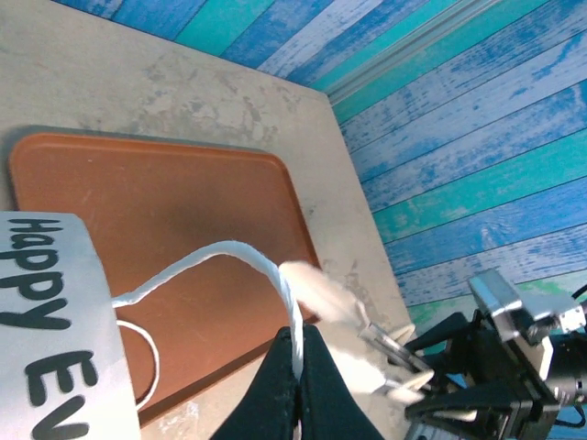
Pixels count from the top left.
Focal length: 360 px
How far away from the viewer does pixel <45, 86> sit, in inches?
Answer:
13 inches.
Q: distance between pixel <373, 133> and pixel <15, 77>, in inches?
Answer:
28 inches.
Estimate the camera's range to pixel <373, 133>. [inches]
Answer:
34 inches.
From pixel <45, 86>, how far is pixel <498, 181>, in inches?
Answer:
30 inches.
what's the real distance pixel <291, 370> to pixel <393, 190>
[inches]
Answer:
32 inches.
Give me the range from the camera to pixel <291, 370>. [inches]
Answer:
3 inches.
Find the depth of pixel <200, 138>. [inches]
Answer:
19 inches.
